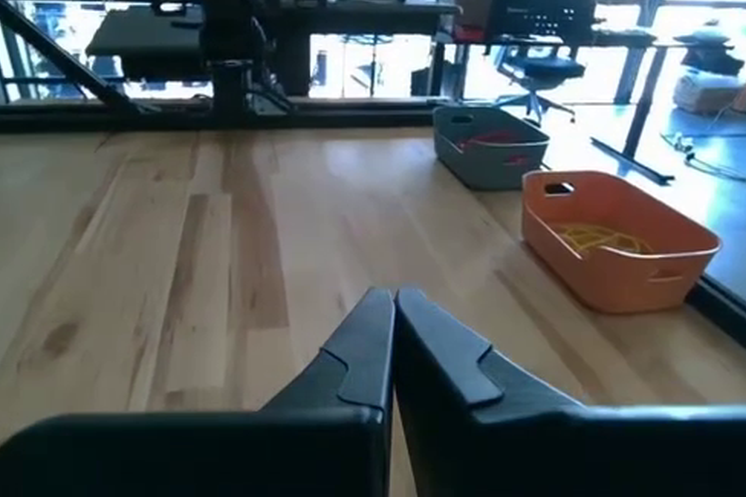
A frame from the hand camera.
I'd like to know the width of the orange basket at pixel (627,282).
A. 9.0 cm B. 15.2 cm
B

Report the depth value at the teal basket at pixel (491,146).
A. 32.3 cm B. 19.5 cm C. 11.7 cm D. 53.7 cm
D

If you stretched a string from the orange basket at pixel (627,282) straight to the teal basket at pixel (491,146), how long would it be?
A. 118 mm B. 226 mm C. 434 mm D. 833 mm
B

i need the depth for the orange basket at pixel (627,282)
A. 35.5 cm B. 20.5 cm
A

